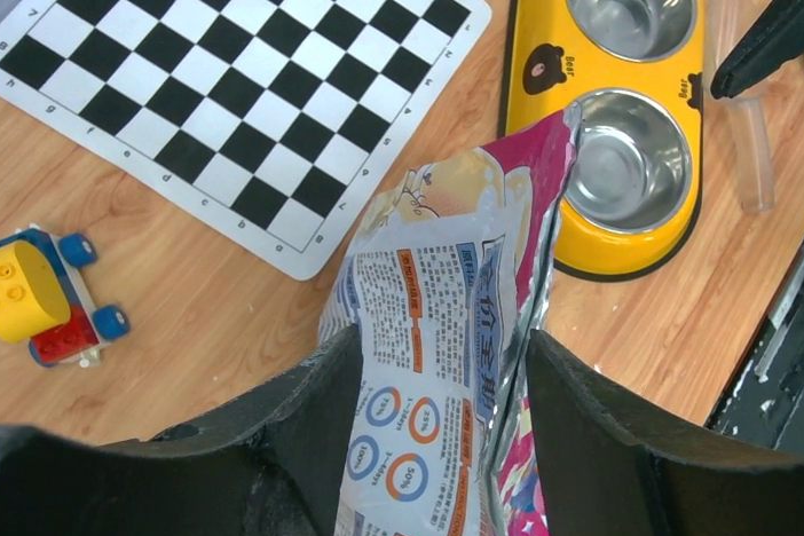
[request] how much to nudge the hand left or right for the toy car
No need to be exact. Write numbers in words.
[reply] left twenty-seven centimetres
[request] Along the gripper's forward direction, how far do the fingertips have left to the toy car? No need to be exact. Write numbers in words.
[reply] eleven centimetres
